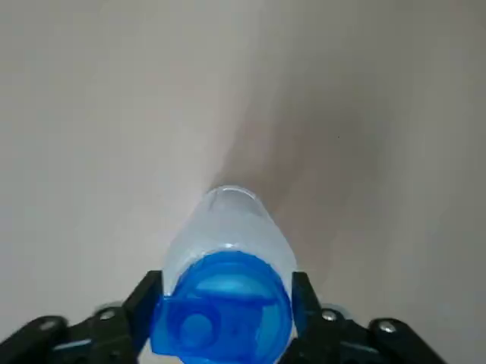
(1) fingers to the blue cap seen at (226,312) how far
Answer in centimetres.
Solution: 3.1 centimetres
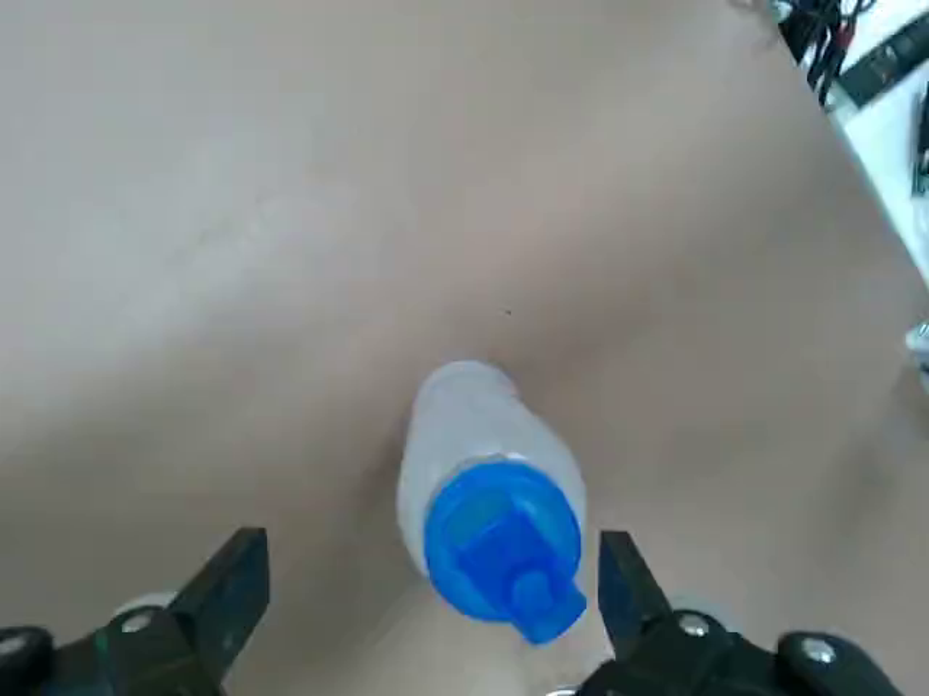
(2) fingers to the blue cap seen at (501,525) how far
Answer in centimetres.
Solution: 6.9 centimetres
